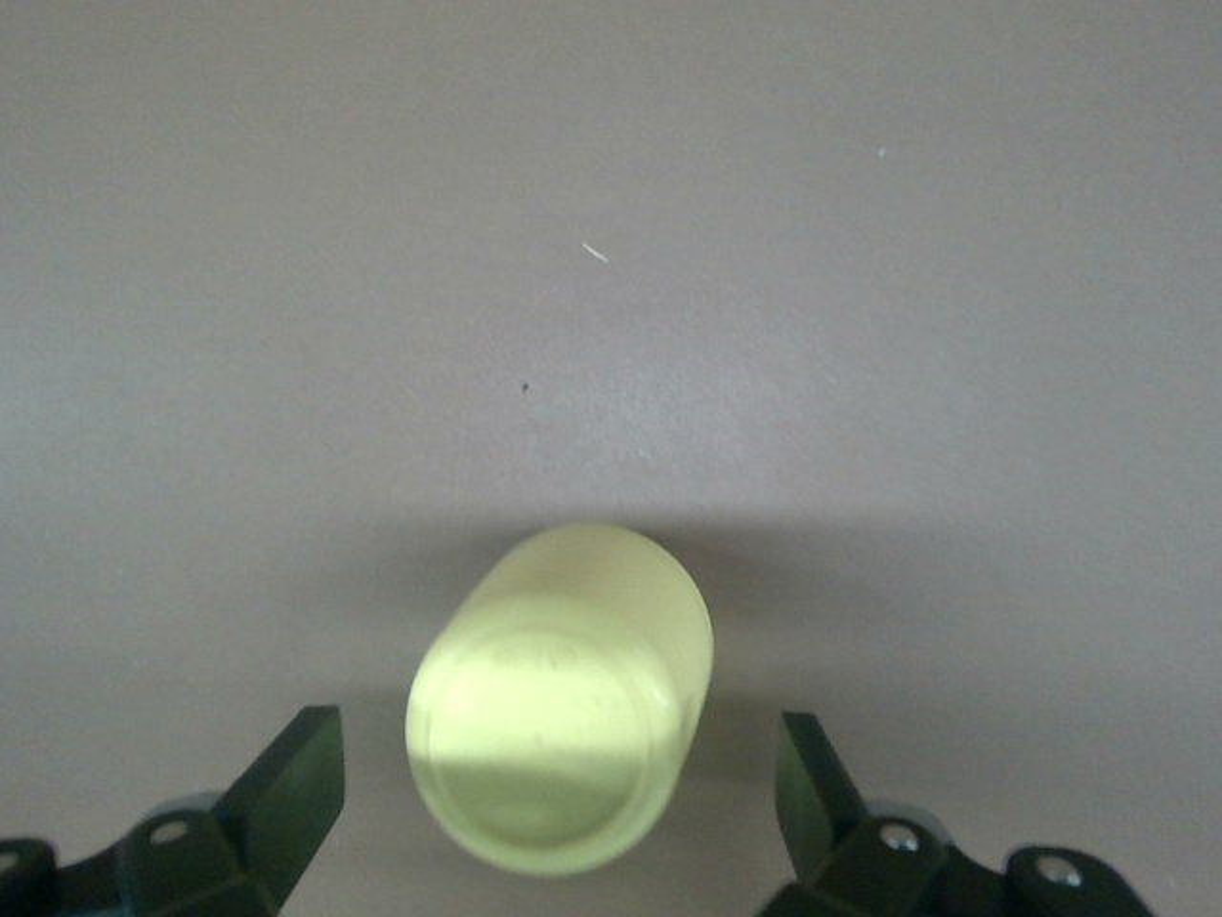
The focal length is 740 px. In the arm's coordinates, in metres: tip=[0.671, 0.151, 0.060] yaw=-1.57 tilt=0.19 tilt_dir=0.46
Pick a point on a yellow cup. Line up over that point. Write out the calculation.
Yellow cup: pixel (558, 692)
Going straight down, the gripper lands at: (567, 730)
Gap right in the image ~ 0.002 m
Gap up in the image ~ 0.014 m
Image right, in the arm's axes = (cos(yaw), sin(yaw)) = (cos(-1.57), sin(-1.57)) = (0.001, -1.000)
Image up, in the arm's axes = (-sin(yaw), cos(yaw)) = (1.000, 0.001)
Move = gap right * image right + gap up * image up = 0.002 * (0.001, -1.000) + 0.014 * (1.000, 0.001) = (0.014, -0.002) m
New position = tip + move = (0.671, 0.151) + (0.014, -0.002) = (0.685, 0.149) m
Length of the move = sqrt(0.014**2 + (-0.002)**2) = 0.014 m
Lined up to begin with (within 0.02 m)? 0.014 < 0.02, so yes
